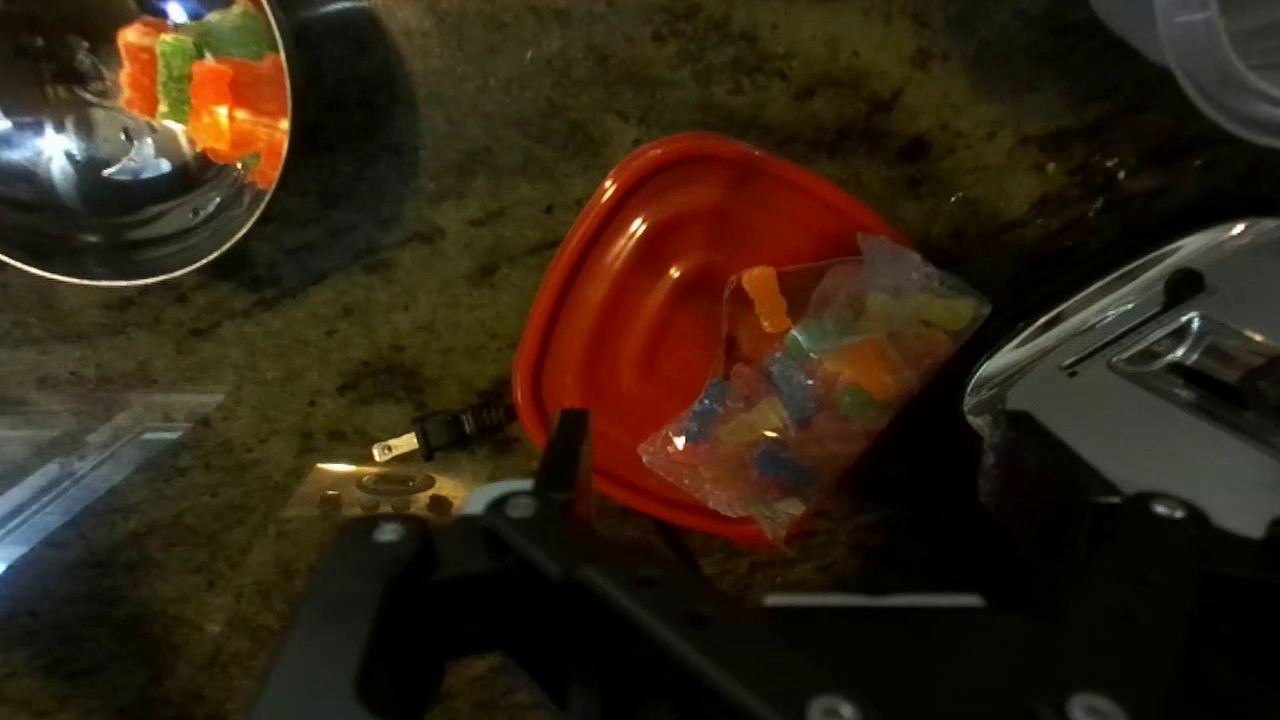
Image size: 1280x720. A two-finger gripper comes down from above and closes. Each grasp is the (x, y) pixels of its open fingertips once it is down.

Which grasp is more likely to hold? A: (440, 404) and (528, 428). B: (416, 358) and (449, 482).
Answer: B

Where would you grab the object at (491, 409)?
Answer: [[462, 378], [469, 462]]

